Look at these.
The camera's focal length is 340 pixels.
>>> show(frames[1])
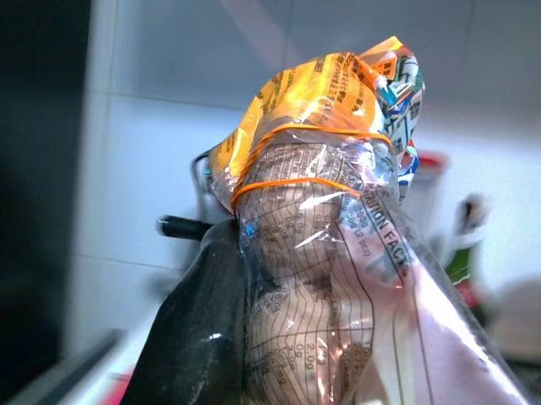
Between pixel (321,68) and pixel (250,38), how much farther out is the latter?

About 43.0 cm

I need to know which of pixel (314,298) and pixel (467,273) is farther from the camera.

Pixel (467,273)

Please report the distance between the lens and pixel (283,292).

About 6.6 cm

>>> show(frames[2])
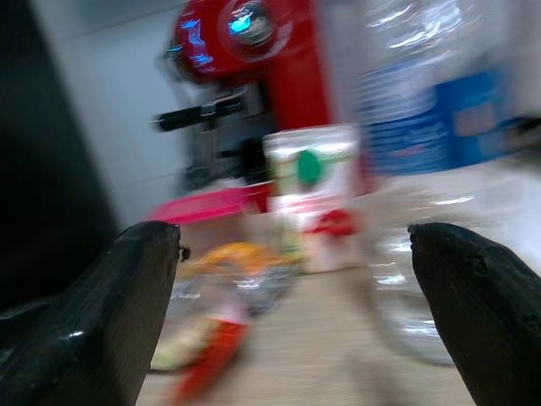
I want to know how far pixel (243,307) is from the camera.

About 22.7 cm

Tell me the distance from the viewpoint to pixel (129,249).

About 7.3 cm

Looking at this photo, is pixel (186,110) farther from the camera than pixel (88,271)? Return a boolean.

True

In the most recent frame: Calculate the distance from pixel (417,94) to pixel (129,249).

About 12.4 cm

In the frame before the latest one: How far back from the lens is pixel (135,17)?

About 52.7 cm

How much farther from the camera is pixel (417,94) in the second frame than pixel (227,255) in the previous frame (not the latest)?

7.0 cm

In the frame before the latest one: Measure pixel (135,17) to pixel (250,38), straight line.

About 18.3 cm

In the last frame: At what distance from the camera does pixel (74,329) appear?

About 5.4 cm

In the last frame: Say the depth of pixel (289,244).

About 27.6 cm

